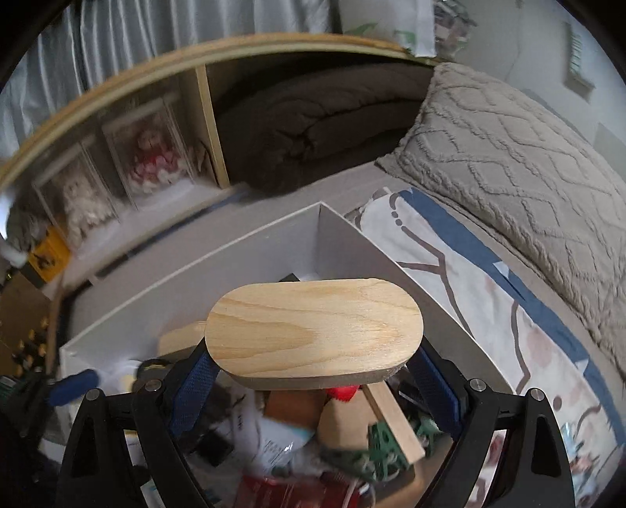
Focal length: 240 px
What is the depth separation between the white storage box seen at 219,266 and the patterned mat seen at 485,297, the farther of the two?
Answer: approximately 0.083 metres
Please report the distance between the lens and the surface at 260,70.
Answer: approximately 0.430 metres
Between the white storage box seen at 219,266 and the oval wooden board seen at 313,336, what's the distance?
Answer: approximately 0.145 metres
